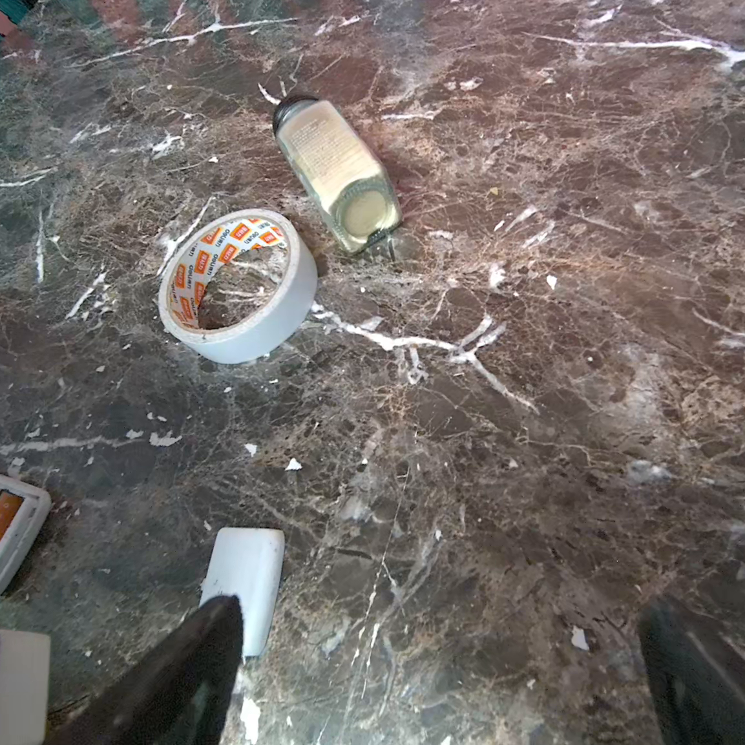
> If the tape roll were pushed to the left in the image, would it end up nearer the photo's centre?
No.
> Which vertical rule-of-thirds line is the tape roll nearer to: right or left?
Left.
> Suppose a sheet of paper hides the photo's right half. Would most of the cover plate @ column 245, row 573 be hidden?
No.
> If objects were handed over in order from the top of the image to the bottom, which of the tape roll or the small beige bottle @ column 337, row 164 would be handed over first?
The small beige bottle.
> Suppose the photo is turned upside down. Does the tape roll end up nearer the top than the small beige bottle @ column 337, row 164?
Yes.
